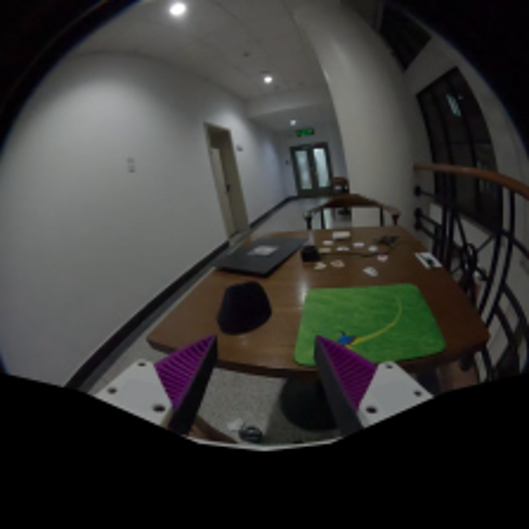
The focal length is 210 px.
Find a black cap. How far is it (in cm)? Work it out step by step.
Pixel: (242, 305)
Edges: (220, 308), (270, 308)
Span in pixels = 270 - 220 = 50 px
Real span: about 9.4 cm
Depth = focal length * real span / span in pixels = 210 * 9.4 / 50 = 39.5 cm
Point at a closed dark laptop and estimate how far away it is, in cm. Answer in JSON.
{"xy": [260, 251], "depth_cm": 71.0}
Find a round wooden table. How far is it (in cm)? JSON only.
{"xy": [296, 289], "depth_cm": 47.0}
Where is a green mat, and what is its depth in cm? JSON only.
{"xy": [379, 319], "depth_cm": 31.5}
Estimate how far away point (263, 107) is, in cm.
365.9
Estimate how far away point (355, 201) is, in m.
1.350
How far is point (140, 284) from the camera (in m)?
1.729
